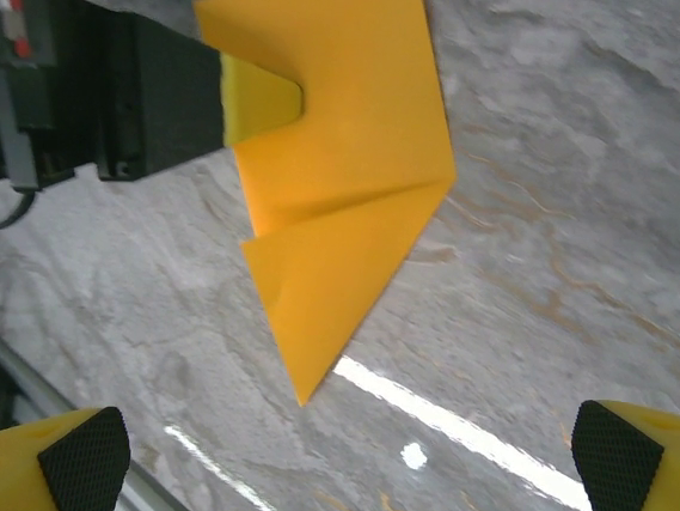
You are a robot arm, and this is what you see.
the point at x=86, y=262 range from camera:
34.0 centimeters
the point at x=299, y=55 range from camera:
20.4 centimeters
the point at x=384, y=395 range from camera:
21.4 centimeters
